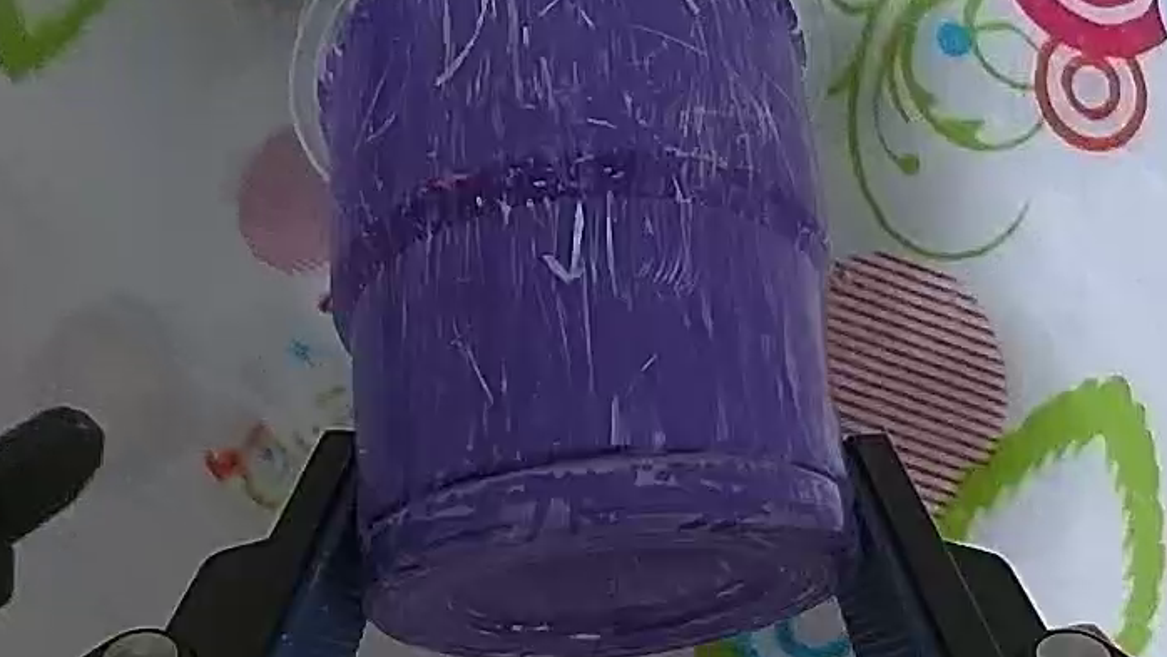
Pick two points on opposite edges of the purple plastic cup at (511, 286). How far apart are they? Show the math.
Physical size ≈ 5.6 cm
Edges: (326, 302), (824, 261)
Size in pixels = √((824 - 326)² + (302 - 261)²) = 500 px
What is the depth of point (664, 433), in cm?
8.9
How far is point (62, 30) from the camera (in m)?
0.257
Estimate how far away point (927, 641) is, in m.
0.081
